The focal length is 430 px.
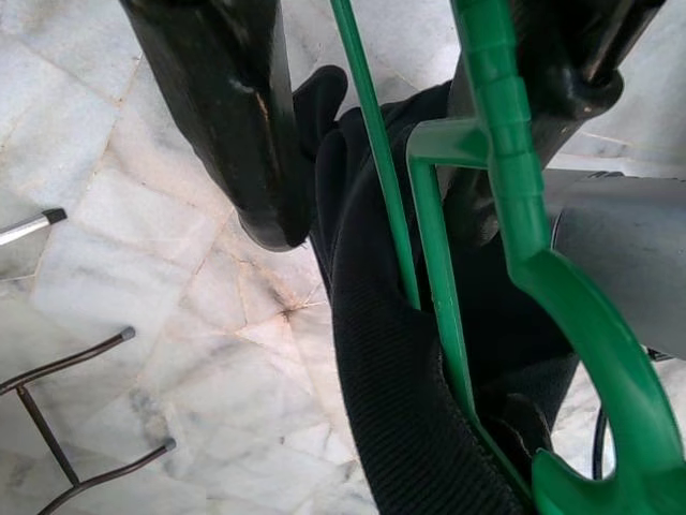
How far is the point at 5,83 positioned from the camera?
2.307ft

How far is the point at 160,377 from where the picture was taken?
1.048 metres

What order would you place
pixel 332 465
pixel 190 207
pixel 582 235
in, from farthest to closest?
1. pixel 332 465
2. pixel 190 207
3. pixel 582 235

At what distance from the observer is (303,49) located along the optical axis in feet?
2.202

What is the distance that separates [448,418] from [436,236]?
35mm

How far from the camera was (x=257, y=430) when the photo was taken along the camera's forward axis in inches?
45.83

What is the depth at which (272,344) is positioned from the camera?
0.999 metres

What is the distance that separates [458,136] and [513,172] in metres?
0.012

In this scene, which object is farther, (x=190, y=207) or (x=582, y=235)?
(x=190, y=207)

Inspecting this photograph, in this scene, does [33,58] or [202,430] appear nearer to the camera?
[33,58]

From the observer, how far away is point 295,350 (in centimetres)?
101.1

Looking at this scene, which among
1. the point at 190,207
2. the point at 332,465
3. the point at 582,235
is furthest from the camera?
the point at 332,465

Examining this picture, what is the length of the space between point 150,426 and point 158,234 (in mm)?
600

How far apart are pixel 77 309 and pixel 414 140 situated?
3.465 ft

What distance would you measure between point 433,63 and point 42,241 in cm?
82.1

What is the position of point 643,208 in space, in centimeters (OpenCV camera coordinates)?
(14.8, -2.9, 20.9)

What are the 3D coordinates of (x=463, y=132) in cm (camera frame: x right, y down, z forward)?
(1.9, -2.2, 7.0)

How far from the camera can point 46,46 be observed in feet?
2.217

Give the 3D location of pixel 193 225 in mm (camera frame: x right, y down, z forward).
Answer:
(-299, -83, 837)

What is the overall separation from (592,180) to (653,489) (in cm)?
22.3

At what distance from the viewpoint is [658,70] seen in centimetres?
72.6

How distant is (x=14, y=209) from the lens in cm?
81.6

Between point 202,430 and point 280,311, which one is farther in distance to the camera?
point 202,430
